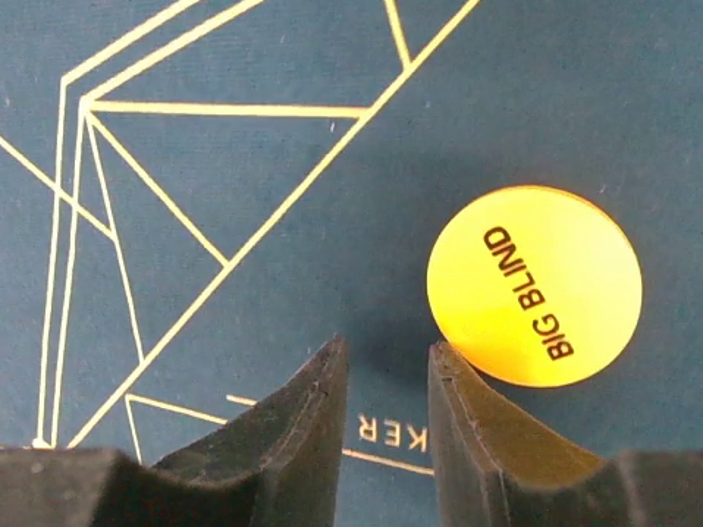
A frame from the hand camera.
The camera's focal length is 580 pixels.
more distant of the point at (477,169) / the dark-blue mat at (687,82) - The point at (477,169)
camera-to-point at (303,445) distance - 8.3 cm
